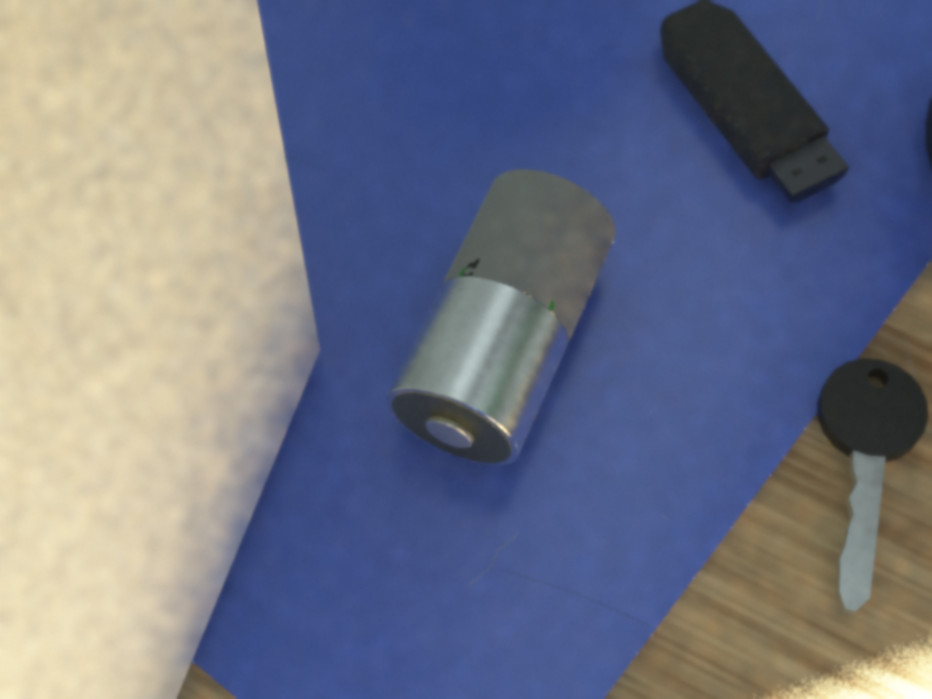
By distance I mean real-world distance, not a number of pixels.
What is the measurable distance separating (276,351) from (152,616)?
51mm

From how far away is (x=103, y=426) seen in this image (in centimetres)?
17.8

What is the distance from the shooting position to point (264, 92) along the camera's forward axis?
20.2 centimetres

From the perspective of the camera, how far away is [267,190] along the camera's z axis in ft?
0.709

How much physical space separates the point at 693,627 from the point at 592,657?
0.063 ft

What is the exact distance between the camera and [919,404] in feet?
0.899

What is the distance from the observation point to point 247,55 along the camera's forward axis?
0.625 ft

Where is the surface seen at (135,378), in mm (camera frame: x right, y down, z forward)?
(-42, 4, 184)

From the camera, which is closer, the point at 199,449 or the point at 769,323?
the point at 199,449

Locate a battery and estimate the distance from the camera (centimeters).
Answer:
[503,317], 25.6 centimeters

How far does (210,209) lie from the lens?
0.194 meters

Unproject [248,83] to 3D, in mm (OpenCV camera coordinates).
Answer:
(-29, -35, 194)

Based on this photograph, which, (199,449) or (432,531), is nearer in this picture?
(199,449)

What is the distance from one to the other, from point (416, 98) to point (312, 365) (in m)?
0.068

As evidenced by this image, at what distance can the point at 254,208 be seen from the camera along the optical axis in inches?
8.37

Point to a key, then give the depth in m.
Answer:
(868, 446), 0.270 m

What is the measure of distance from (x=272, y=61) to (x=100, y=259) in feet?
0.523

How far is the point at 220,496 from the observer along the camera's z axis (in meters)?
0.240

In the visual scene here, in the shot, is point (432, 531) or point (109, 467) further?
point (432, 531)
